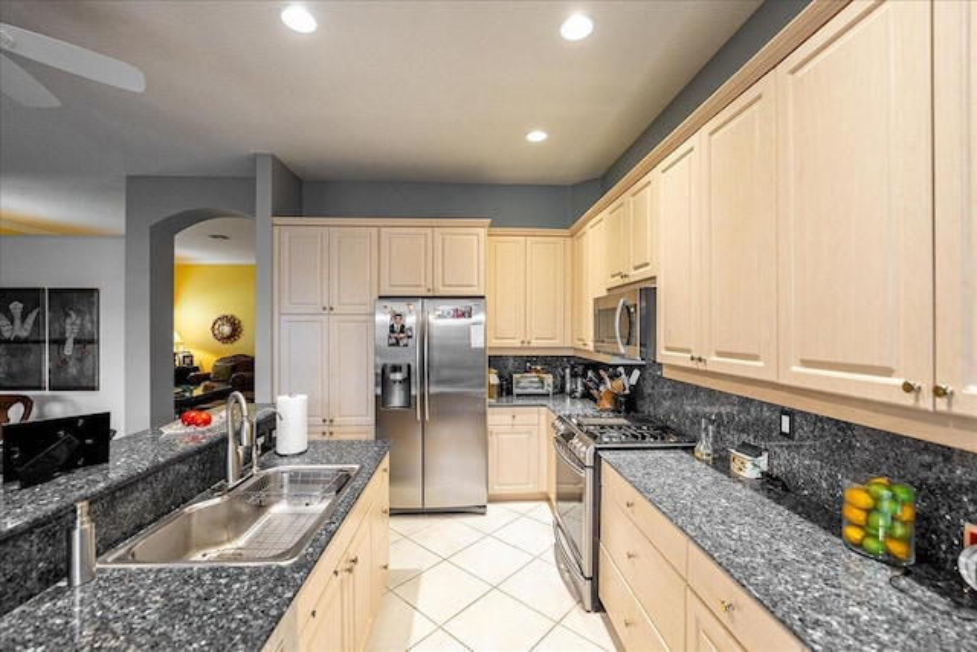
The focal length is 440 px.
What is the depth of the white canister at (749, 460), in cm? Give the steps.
Edges: (729, 460), (768, 460)
True size ≈ 16.5 cm
Apparent size = 768 - 729 = 39 px
Distance = focal length × true size / apparent size = 440 × 16.5 / 39 = 186.2 cm
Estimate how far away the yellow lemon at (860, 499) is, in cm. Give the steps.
Edges: (844, 493), (874, 504)
True size ≈ 9.1 cm
Apparent size = √((874 - 844)² + (504 - 493)²) = 32 px
Distance = focal length × true size / apparent size = 440 × 9.1 / 32 = 125.1 cm
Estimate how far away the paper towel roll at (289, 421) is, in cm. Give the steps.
Edges: (292, 393), (291, 455)
True size ≈ 30.2 cm
Apparent size = √((292 - 291)² + (455 - 393)²) = 62 px
Distance = focal length × true size / apparent size = 440 × 30.2 / 62 = 214.3 cm
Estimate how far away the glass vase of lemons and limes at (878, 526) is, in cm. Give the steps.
Edges: (882, 476), (882, 561)
True size ≈ 23.3 cm
Apparent size = 561 - 476 = 85 px
Distance = focal length × true size / apparent size = 440 × 23.3 / 85 = 120.6 cm
